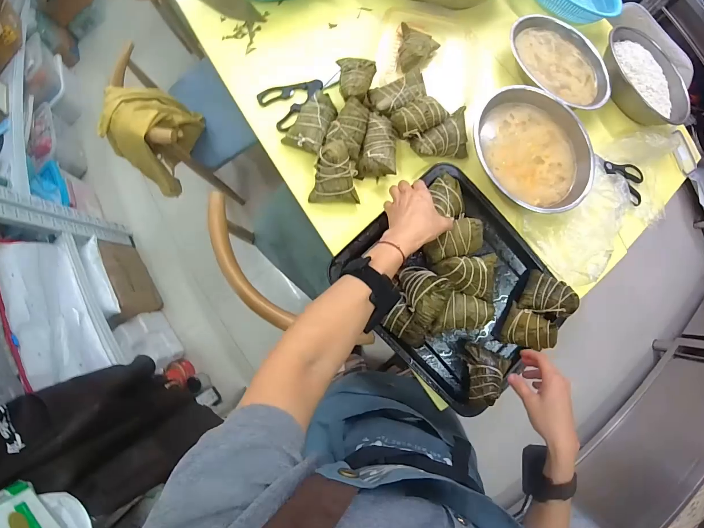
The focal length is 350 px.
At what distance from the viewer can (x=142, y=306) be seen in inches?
48.59

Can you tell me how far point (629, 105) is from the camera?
595mm

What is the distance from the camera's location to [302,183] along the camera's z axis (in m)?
0.571

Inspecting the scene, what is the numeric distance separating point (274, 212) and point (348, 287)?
661 millimetres

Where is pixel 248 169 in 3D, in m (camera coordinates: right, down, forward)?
(-0.416, -0.372, 1.317)

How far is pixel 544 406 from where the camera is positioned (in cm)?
34.2

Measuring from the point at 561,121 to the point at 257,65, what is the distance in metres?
0.609

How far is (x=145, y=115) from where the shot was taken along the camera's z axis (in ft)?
2.155

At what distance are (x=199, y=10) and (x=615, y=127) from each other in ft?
3.366

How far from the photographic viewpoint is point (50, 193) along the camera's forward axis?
938mm

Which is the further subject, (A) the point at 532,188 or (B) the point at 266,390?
(A) the point at 532,188

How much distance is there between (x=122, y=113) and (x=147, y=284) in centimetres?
85.3

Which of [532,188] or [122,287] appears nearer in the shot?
[532,188]

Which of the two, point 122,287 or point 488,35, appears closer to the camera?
point 488,35

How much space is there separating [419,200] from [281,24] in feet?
1.673

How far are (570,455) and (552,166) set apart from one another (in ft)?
1.615

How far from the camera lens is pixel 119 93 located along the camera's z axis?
2.108ft

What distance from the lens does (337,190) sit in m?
0.541

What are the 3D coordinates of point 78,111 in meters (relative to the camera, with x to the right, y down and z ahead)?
(-1.431, -0.768, 1.265)

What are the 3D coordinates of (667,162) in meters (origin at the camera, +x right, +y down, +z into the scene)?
(0.788, -0.259, 0.586)

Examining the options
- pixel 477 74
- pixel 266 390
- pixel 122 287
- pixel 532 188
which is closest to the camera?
pixel 266 390

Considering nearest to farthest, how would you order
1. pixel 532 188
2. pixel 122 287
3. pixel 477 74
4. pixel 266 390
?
pixel 266 390 < pixel 532 188 < pixel 477 74 < pixel 122 287

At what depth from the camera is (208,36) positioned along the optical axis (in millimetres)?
610
